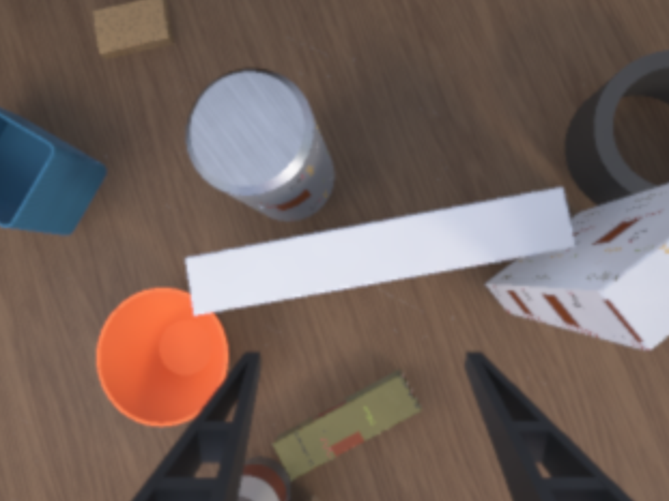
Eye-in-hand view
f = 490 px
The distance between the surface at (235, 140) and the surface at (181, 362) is 19.1cm.
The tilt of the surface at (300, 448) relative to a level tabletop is 0°.
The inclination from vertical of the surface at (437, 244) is 90°.
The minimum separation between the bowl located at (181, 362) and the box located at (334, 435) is 5.3cm.
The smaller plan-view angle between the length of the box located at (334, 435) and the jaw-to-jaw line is 29°.
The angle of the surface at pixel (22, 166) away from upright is 90°.
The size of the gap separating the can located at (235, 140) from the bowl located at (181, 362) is 6.9cm.
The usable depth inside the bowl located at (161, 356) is 4.0cm.
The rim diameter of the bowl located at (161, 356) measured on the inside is 8.5cm.
